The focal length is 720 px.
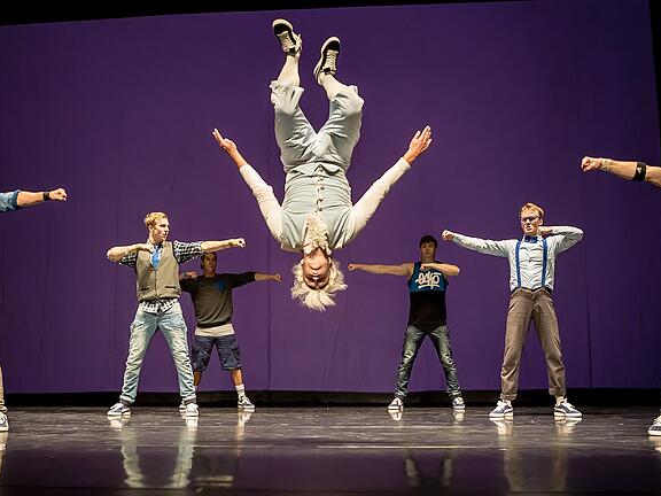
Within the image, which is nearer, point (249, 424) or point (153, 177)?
point (249, 424)

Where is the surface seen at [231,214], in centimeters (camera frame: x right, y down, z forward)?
(-93, -32, 676)

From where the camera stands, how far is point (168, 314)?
205 inches

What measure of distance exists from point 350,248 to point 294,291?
2.31 m

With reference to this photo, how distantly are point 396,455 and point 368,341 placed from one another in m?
3.60

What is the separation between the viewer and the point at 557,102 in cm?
671

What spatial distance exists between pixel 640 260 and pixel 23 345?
5659 mm

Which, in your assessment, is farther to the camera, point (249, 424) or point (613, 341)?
point (613, 341)

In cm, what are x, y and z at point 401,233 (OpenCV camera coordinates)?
(65, -13, 671)

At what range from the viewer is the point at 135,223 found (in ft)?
22.2

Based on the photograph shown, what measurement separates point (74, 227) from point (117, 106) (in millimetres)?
1244

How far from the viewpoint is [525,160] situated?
6.68 m

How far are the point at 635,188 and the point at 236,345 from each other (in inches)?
150

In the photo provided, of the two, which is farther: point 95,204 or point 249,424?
point 95,204

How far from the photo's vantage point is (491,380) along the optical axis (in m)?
6.55

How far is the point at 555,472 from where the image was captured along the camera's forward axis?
8.49ft

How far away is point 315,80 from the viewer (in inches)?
273

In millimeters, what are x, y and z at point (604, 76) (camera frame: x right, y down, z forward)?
(2475, -1555, 6702)

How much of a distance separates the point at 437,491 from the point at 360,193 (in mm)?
4750

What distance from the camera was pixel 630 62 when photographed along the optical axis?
6.69 m

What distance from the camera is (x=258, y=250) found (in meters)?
6.70
